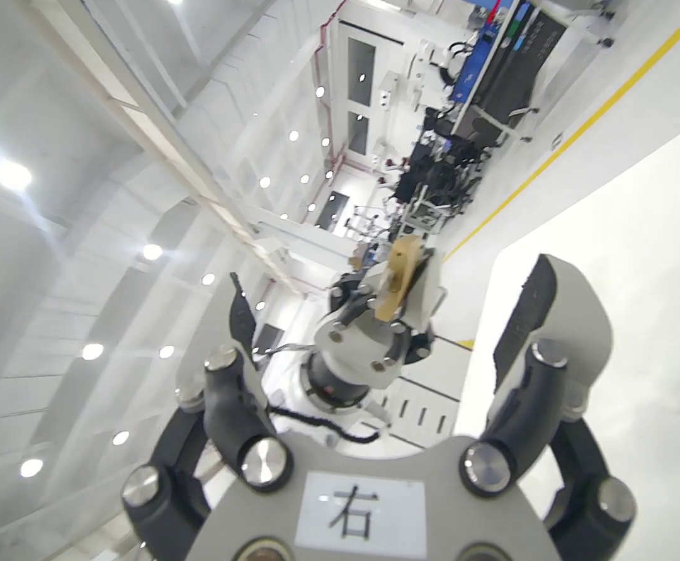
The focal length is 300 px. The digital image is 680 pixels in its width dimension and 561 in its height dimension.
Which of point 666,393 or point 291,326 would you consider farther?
point 291,326

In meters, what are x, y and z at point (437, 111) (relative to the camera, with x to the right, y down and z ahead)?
(1.297, -2.230, 3.687)

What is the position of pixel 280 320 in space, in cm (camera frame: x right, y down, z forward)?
(-136.1, 90.2, 722.2)

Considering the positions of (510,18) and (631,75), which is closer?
(631,75)

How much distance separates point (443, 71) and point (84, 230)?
4.505 m

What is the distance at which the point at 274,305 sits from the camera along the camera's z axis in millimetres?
7339

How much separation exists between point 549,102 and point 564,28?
701mm

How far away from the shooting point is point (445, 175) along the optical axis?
172.24 inches

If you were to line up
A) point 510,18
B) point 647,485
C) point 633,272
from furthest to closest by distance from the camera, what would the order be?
point 510,18
point 633,272
point 647,485

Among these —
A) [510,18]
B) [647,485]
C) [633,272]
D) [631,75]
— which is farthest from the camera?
[510,18]

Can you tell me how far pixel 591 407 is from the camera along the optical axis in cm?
26.4

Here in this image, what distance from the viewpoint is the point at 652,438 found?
0.641 ft

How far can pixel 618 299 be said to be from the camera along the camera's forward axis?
271 mm

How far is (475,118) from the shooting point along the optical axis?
3224mm

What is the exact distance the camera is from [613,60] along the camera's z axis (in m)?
1.540

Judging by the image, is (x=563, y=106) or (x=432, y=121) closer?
(x=563, y=106)

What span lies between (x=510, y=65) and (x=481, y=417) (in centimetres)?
291.6

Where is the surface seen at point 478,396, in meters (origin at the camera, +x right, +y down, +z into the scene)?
(0.234, 0.195, 0.498)

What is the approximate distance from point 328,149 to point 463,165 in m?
4.360

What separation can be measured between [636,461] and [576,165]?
2.096 meters

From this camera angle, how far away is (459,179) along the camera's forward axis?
4.400m

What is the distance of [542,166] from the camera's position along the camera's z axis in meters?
2.150

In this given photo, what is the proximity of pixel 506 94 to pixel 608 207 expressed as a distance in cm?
290.1
